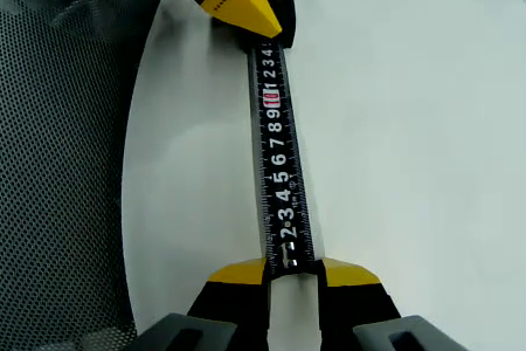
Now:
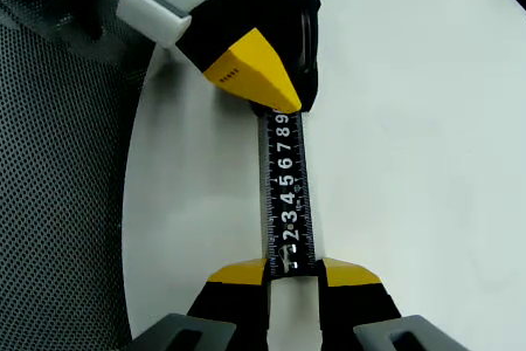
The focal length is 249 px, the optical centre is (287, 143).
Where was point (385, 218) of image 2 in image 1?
[367, 140]
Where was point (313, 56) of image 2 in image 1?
out of view
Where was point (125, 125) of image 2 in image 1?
[128, 83]
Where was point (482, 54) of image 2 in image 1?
[459, 11]
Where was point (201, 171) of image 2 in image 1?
[197, 107]
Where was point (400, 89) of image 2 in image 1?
[377, 35]
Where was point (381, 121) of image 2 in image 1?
[360, 59]
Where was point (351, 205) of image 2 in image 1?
[334, 128]
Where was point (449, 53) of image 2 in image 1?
[426, 8]
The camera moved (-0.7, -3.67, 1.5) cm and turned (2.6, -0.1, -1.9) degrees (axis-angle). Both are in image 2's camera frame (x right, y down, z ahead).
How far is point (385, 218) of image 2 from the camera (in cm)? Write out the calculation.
In image 1: (367, 140)
Lens distortion: too large to triangulate
Depth ≈ 13.2 cm
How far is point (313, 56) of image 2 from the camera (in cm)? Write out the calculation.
In image 1: out of view, so can't triangulate
Depth ≈ 12.3 cm
